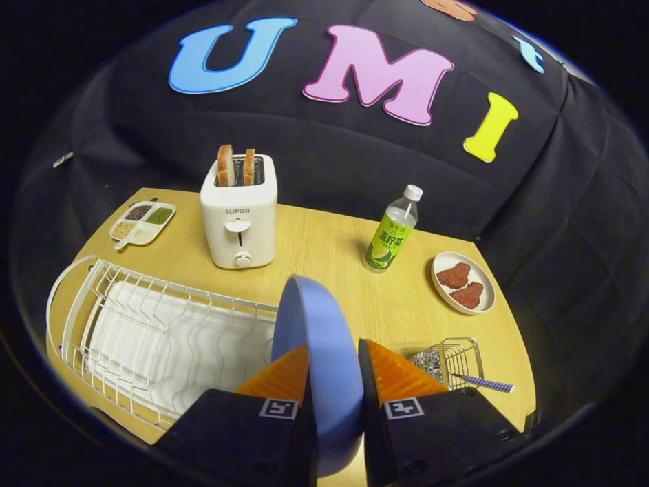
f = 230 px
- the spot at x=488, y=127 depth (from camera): 18.5 inches
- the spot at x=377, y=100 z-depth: 17.2 inches
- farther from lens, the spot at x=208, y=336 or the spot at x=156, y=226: the spot at x=156, y=226
